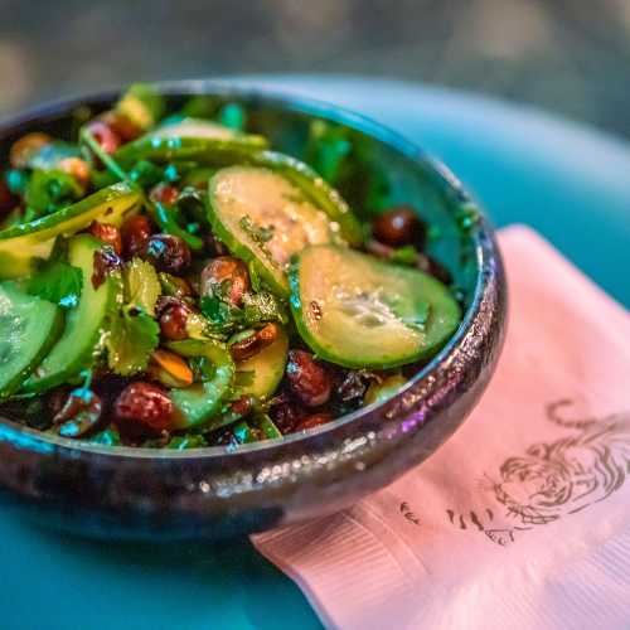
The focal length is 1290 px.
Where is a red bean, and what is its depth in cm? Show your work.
Position in the image: (144, 407)
Opposite edges: (116, 400), (171, 415)
Span in the image = √((171 - 116)² + (415 - 400)²) = 57 px
Actual span ≈ 1.3 cm
Distance from the camera = focal length · actual span / span in the image = 1290 · 1.3 / 57 = 29.4 cm
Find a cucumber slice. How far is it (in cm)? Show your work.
Position in the image: (368, 309)
Opposite edges: (291, 287), (452, 332)
Span in the image = √((452 - 291)² + (332 - 287)²) = 167 px
Actual span ≈ 4.4 cm
Distance from the camera = focal length · actual span / span in the image = 1290 · 4.4 / 167 = 34.0 cm
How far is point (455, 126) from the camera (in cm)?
47.1
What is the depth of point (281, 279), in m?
0.334
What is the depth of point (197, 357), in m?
0.315
